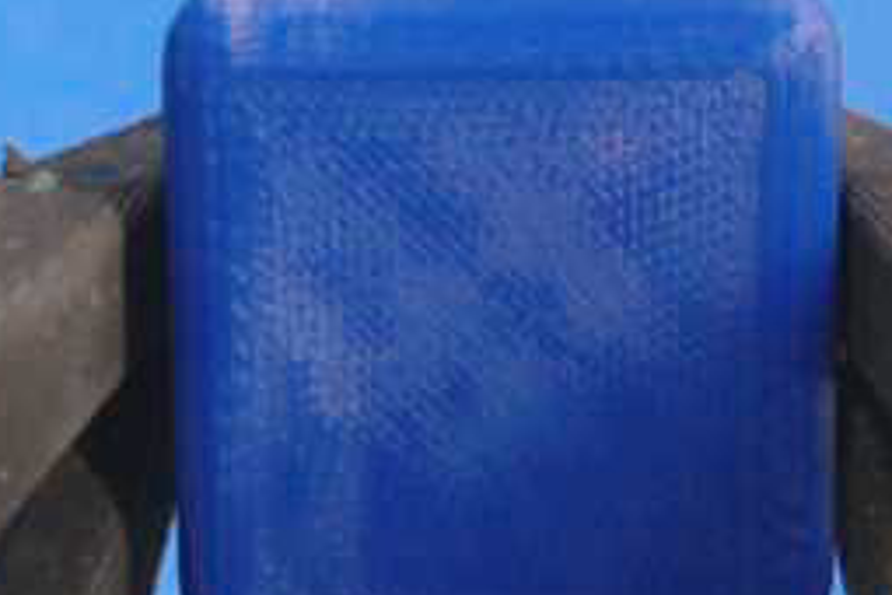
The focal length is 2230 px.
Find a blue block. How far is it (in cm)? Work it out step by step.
Location: (505, 281)
Opposite edges: (172, 293), (836, 283)
Apparent span = sqrt((836 - 172)^2 + (293 - 283)^2) = 664 px
Actual span ≈ 3.7 cm
Distance from the camera = focal length * actual span / apparent span = 2230 * 3.7 / 664 = 12.4 cm
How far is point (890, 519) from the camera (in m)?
0.133
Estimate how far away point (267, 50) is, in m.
0.122
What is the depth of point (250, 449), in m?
0.125
